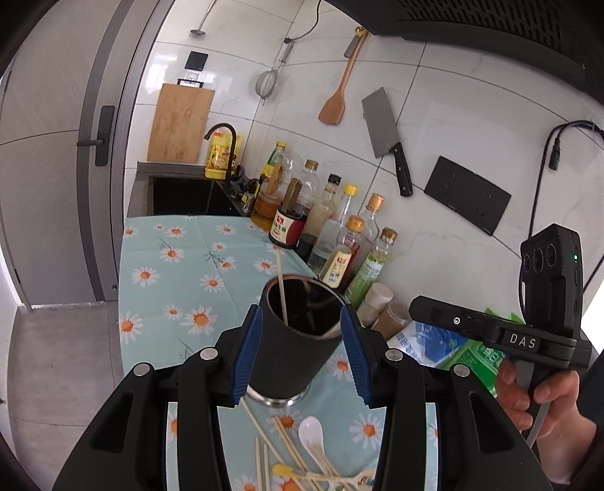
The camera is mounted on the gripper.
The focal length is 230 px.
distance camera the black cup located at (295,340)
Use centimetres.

The camera is 21.2 centimeters from the black cup located at (295,340).

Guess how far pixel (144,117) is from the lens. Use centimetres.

About 70.5 centimeters.

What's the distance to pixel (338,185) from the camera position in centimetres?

That's 61.1 centimeters.

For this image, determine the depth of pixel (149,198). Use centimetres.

The camera is 65.5 centimeters from pixel (149,198).

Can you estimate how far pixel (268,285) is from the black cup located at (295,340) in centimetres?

roughly 7.2 centimeters

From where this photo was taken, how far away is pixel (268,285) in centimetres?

I'd say 25.7 centimeters.

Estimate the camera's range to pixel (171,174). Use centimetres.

Depth: 88.7 centimeters.

